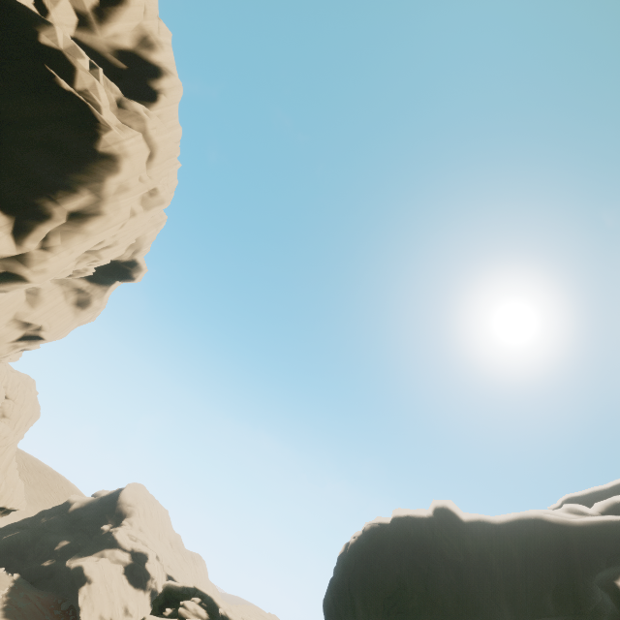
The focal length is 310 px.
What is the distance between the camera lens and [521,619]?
65.3 feet

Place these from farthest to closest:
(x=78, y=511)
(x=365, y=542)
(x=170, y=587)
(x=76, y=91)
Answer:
(x=78, y=511) > (x=365, y=542) > (x=170, y=587) > (x=76, y=91)

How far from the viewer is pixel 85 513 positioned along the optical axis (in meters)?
69.1

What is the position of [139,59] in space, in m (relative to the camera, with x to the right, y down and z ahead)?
(-13.20, -19.34, 23.94)

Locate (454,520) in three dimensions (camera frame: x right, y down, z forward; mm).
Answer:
(12125, 17640, 25953)

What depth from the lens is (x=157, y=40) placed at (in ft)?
78.6

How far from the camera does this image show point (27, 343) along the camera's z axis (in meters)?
36.5

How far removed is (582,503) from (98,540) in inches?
3229

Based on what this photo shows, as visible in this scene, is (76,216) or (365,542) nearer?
(76,216)

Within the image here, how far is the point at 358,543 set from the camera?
30.2 m

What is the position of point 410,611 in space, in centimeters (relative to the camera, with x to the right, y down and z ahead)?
(767, 2309, 2372)

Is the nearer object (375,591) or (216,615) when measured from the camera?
(216,615)

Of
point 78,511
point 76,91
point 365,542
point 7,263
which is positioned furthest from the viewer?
point 78,511

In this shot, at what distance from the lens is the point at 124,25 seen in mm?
21812

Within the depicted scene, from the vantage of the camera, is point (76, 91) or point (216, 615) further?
point (76, 91)

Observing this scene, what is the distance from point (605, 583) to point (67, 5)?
4550cm

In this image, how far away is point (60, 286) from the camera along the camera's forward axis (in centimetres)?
3503

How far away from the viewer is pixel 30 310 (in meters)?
33.6

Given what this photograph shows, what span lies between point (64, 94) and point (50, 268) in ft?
45.2

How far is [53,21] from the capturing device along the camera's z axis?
18938 mm

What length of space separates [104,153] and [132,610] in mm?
69169

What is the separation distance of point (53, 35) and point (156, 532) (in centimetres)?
8842

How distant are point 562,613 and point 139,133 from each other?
4164 centimetres
